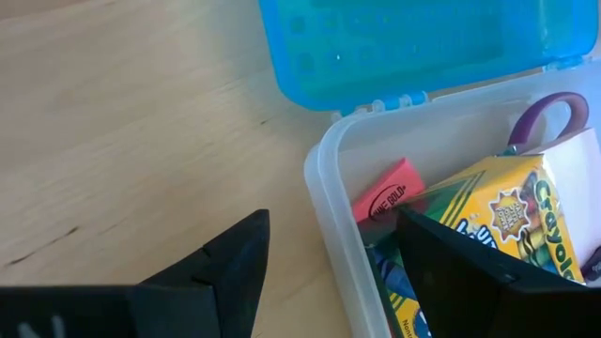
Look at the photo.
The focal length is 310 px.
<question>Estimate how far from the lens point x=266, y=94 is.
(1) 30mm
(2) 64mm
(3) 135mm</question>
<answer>3</answer>
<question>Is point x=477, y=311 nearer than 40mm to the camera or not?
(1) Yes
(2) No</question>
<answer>2</answer>
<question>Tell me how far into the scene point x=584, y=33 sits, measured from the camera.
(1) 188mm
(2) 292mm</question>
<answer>1</answer>
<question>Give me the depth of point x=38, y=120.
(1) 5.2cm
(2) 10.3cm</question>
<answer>2</answer>
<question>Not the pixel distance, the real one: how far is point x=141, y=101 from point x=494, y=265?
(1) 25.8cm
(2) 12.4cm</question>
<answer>2</answer>
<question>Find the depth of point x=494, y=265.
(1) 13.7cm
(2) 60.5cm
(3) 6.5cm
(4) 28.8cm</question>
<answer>3</answer>
